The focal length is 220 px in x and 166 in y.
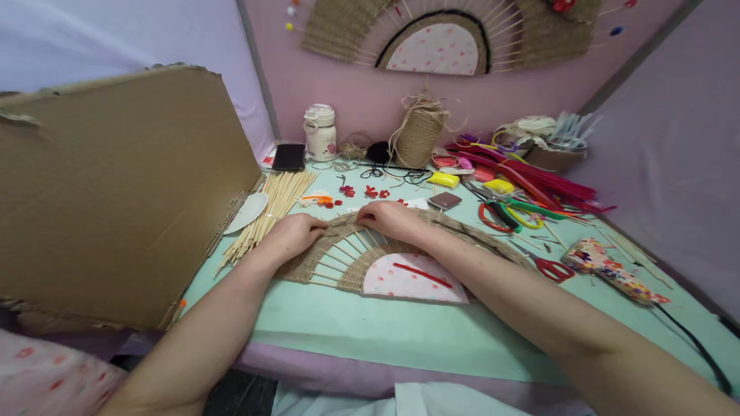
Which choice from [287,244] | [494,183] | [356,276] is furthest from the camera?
[494,183]

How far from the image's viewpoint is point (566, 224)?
50.1 centimetres

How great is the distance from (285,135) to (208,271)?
1.710ft

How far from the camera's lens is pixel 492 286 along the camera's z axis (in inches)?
11.24

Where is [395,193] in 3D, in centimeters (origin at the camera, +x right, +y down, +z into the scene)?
(5.5, -4.7, 51.5)

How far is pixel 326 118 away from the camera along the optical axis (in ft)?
1.683

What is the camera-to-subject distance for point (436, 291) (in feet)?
1.072

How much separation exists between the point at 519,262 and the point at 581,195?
274 millimetres

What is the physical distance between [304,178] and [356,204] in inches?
6.56

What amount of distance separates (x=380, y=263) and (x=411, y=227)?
8.8 centimetres

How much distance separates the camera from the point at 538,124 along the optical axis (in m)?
0.533

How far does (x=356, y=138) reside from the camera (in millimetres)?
620

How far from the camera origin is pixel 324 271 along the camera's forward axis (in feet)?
1.128

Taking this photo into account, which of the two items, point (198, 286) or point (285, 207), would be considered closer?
point (198, 286)

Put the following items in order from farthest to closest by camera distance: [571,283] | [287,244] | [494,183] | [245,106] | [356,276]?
[494,183] → [245,106] → [571,283] → [356,276] → [287,244]

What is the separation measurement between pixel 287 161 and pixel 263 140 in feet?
0.678

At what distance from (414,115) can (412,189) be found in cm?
21.9

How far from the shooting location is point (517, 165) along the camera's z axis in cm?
55.8

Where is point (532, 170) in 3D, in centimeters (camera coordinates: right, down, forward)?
(36.3, -11.4, 54.6)

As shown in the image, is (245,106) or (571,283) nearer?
(571,283)

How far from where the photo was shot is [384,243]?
0.392 m

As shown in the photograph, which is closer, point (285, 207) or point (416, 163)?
point (285, 207)

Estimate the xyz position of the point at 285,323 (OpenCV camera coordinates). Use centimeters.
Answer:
(-11.1, 20.0, 28.1)
